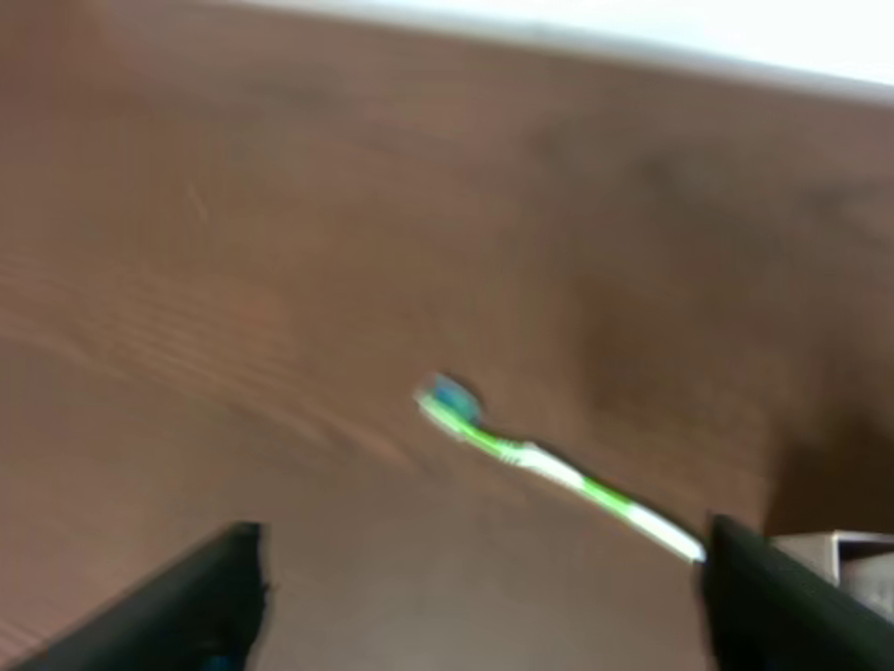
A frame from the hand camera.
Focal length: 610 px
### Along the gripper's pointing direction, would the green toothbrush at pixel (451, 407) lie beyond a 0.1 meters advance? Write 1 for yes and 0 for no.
1

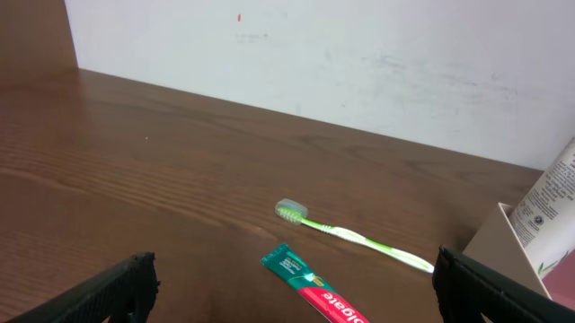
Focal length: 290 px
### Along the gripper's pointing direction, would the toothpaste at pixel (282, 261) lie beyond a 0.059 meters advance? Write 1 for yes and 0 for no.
1

